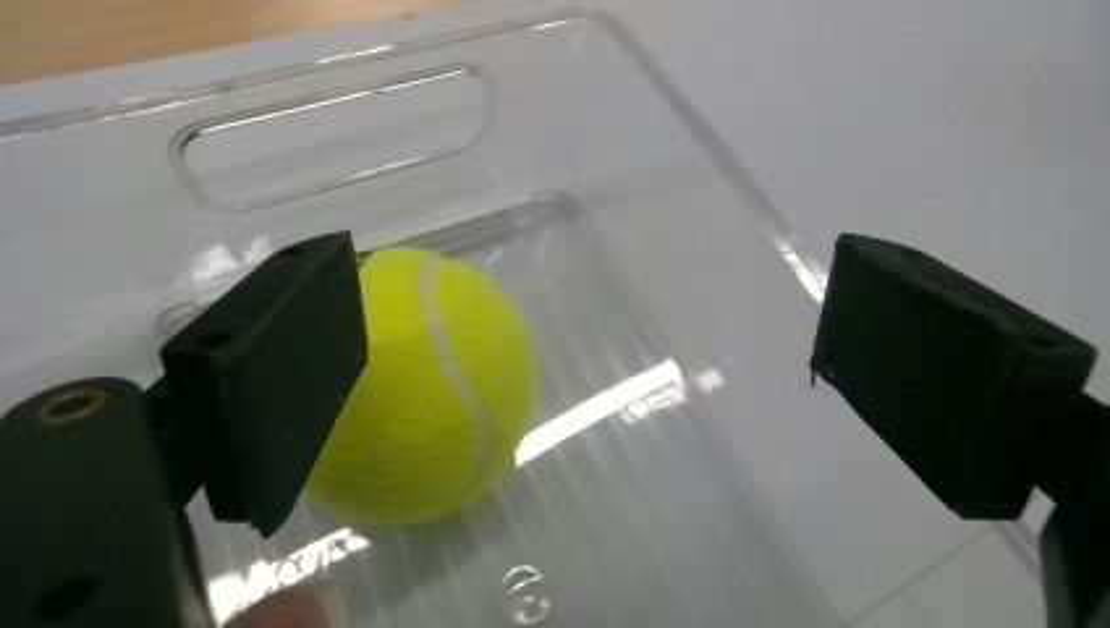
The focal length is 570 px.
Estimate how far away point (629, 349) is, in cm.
18.8
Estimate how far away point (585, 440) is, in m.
0.170
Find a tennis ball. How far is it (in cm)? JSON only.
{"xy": [433, 419], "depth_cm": 13.2}
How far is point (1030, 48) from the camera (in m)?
0.314
